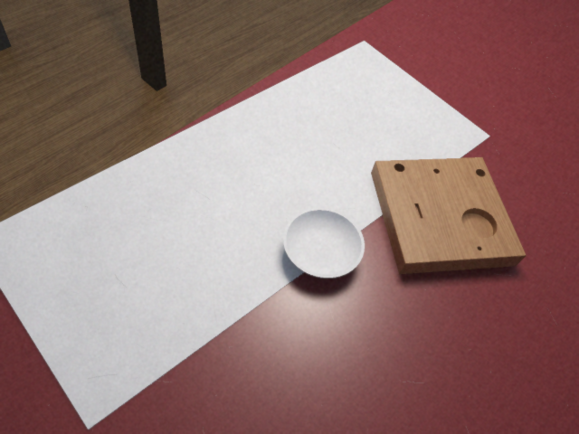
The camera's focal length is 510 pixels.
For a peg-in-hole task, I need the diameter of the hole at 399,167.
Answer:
1.3 centimeters
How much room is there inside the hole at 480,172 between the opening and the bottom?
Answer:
0.9 centimeters
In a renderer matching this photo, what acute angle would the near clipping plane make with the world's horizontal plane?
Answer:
35°
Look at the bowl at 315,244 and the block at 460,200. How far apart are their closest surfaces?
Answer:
3.7 centimeters
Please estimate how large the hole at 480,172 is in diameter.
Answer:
1.2 centimeters
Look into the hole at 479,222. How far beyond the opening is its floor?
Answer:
1.0 centimeters
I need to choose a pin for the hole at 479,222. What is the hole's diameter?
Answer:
3.9 centimeters
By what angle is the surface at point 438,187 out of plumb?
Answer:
90°
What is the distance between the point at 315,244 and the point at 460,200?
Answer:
17.4 centimeters
